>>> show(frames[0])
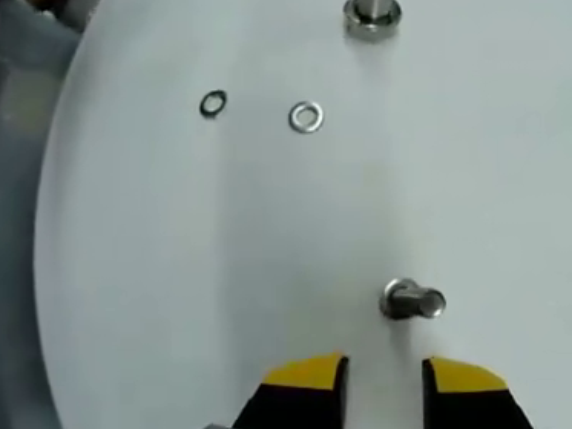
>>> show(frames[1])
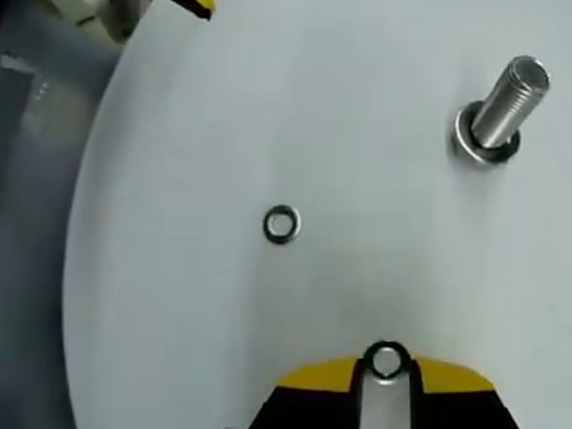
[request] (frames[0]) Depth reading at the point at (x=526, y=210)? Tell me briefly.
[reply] Somewhere near 138 mm.
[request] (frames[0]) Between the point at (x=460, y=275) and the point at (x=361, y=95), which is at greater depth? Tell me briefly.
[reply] The point at (x=361, y=95) lies farther out.
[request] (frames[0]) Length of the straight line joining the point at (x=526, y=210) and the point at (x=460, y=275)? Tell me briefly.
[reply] About 54 mm apart.
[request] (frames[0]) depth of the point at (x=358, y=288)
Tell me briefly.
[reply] About 146 mm.
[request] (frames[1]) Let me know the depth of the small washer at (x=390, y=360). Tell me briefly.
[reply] Close to 123 mm.
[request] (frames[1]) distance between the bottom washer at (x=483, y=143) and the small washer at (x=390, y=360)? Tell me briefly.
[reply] Best guess: 108 mm.
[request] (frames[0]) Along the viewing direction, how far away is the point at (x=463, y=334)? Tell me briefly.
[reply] That's 131 mm.
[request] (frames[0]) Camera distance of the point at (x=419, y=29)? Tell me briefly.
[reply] 175 mm or so.
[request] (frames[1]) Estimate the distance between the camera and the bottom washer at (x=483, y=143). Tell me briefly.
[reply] 127 mm.
